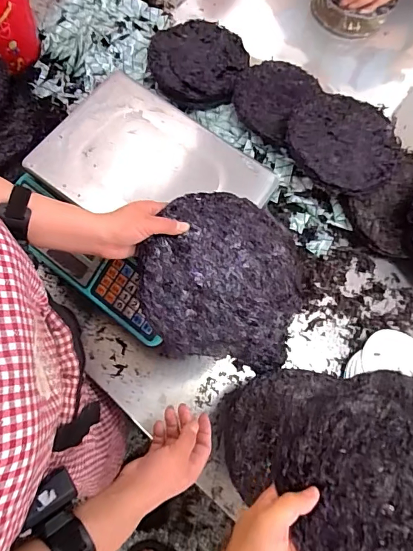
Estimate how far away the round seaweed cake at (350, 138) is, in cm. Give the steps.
Edge pixels: (286, 143), (399, 143)
Actual size: about 20.7 cm
Size in the image = 399 - 286 = 113 px
Focal length: about 420 px
Depth = focal length * actual size / size in the image = 420 * 20.7 / 113 = 76.9 cm
